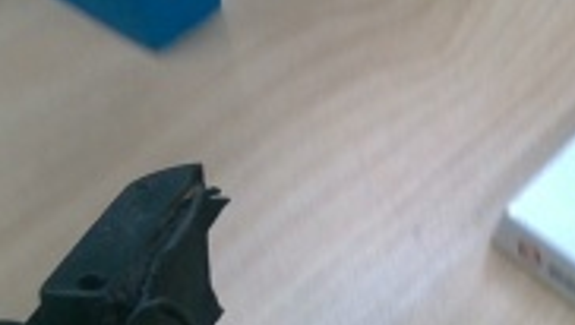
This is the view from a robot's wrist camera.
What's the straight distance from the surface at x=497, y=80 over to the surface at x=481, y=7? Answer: about 3.1 centimetres
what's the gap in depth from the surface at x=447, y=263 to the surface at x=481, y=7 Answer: about 5.0 centimetres
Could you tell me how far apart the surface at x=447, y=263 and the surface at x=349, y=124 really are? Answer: about 4.9 centimetres
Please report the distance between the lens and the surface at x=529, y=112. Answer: about 19.2 centimetres
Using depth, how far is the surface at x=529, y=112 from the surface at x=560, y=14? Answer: about 4.4 centimetres
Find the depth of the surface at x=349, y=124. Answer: about 19.2 centimetres
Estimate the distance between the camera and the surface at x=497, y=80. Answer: about 19.9 centimetres
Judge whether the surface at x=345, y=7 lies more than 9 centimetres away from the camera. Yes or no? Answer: yes
